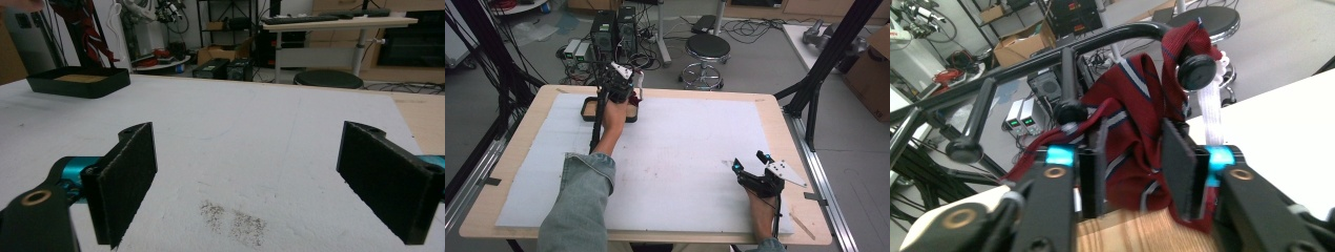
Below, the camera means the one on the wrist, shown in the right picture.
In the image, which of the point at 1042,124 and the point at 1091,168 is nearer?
the point at 1091,168

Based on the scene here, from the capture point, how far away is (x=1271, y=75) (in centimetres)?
124.7

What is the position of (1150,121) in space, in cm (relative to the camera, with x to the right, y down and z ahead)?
(2.1, -0.3, 12.4)

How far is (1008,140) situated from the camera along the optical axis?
1.587 m

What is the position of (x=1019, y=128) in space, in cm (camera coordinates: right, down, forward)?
(-60.7, 1.6, 148.3)

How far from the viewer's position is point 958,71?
7.368ft

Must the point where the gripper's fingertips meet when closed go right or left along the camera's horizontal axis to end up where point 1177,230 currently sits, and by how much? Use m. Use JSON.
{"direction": "right", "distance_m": 0.050}

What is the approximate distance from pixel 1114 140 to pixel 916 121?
105mm

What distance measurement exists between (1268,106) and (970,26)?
3027mm

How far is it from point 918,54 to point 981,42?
62.0 cm

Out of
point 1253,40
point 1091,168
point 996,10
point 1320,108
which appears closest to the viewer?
point 1091,168

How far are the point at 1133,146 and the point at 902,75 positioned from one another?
9.708 feet

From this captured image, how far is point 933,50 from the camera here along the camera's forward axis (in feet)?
8.098

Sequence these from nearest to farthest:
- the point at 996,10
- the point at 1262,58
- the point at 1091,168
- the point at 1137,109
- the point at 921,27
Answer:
the point at 1091,168, the point at 1137,109, the point at 1262,58, the point at 921,27, the point at 996,10

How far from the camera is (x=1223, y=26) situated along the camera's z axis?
0.891m

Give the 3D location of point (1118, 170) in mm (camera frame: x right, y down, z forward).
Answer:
(4, 28, 146)

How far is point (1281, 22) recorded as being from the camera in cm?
154.8

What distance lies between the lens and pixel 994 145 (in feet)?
5.278

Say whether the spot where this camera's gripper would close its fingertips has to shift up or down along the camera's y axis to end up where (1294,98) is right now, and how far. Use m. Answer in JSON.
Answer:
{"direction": "up", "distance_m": 0.043}

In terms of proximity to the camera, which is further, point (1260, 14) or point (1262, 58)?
point (1260, 14)

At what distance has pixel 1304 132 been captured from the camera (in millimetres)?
249

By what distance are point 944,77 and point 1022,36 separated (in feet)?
2.796

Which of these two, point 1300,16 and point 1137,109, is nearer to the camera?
point 1137,109

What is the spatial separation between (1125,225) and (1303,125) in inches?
8.97

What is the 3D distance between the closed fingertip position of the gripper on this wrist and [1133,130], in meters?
0.011

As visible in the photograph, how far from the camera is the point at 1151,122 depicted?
4.92 inches

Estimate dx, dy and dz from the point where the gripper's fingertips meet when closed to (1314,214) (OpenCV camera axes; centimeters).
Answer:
(16.4, 6.9, 8.2)
